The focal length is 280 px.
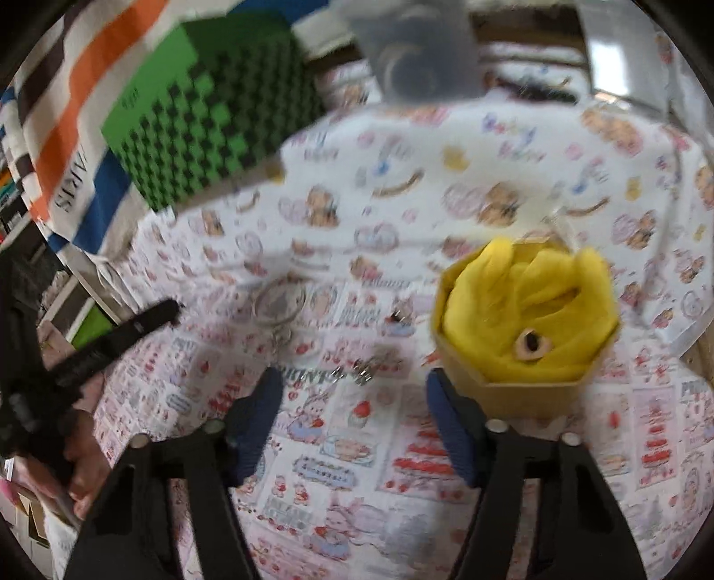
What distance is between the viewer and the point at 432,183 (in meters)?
0.166

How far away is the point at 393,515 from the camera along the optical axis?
0.118 meters

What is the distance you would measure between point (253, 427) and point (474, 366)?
111mm

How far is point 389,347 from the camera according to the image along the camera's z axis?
204mm

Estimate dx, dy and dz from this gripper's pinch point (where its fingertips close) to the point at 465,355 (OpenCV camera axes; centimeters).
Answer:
(5.9, -0.7, 1.0)

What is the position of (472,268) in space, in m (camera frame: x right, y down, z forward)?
(0.084, -0.023, 0.182)

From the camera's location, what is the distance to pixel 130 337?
0.436 feet

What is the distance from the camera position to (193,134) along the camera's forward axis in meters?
0.148

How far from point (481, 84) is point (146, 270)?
537 millimetres

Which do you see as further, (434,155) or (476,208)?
(476,208)

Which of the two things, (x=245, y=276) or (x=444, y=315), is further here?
(x=245, y=276)

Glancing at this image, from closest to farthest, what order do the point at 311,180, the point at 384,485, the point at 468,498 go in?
the point at 468,498 < the point at 384,485 < the point at 311,180

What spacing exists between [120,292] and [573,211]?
815 mm

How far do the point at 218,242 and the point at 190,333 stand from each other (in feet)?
0.396

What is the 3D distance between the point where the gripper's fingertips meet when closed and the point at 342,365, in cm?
7.7

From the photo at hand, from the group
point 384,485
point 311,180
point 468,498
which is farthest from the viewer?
point 311,180

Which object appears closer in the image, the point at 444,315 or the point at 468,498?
the point at 468,498

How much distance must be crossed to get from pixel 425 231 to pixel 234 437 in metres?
0.182

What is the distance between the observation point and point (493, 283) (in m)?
0.181

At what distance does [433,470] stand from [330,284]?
191 millimetres

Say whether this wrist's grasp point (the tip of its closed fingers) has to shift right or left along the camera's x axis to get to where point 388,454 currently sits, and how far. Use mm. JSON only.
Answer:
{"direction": "right", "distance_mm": 19}

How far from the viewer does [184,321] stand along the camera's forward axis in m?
0.322

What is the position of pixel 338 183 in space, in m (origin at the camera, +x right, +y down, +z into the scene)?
(-0.012, -0.085, 0.185)

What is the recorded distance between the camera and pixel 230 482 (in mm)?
61

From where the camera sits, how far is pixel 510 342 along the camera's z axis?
0.151 m

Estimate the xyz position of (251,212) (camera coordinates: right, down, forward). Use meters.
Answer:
(-0.093, -0.080, 0.227)

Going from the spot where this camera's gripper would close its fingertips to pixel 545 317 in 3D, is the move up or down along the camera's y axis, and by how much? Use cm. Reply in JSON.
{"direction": "up", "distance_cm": 2.6}
